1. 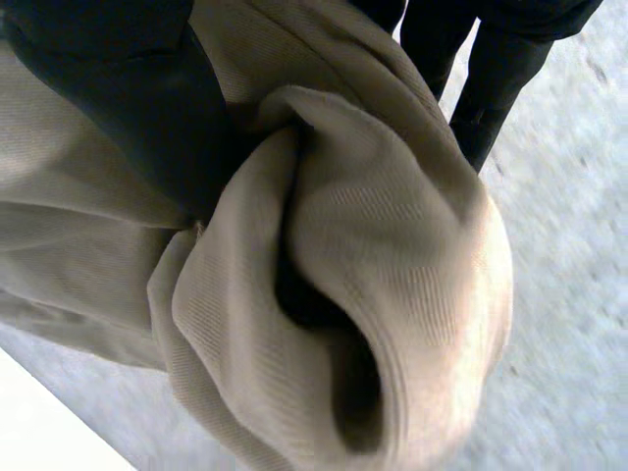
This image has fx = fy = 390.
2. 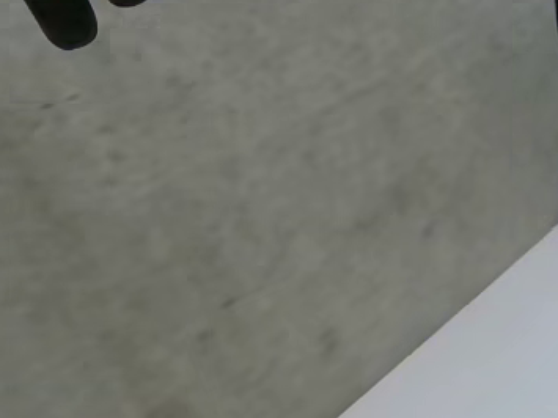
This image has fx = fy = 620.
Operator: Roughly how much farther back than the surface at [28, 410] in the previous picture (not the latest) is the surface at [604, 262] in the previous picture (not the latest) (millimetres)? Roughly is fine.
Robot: 93 mm
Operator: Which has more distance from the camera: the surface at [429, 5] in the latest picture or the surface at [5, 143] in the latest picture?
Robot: the surface at [429, 5] in the latest picture
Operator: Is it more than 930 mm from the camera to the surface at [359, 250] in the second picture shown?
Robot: no
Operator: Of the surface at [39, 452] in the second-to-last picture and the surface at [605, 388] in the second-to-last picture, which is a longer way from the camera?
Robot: the surface at [605, 388] in the second-to-last picture
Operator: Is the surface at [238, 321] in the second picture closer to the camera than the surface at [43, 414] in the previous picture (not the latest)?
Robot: no
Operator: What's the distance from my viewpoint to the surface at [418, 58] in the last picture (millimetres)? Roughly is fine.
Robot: 831 mm
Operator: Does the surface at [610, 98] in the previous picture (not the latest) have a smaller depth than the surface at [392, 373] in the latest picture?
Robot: yes
